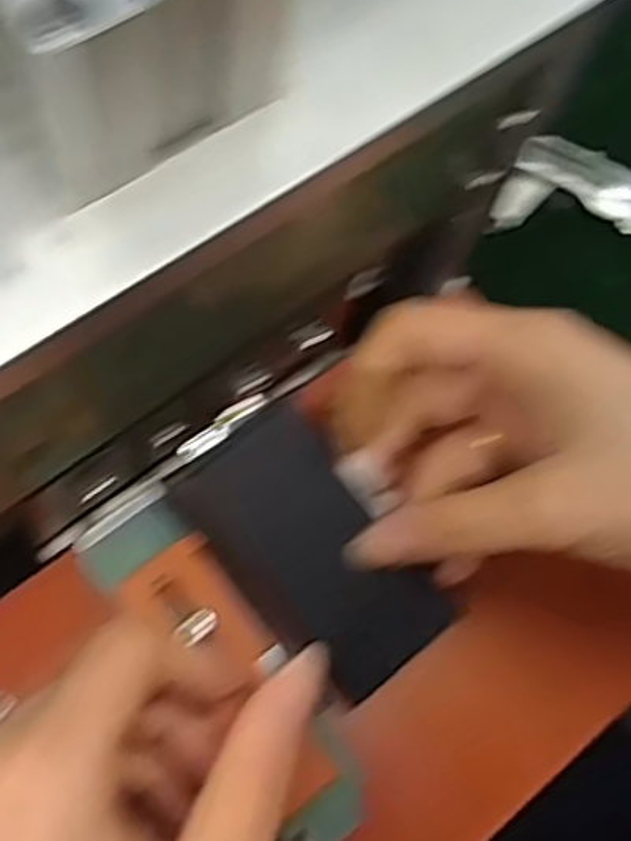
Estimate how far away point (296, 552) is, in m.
0.266
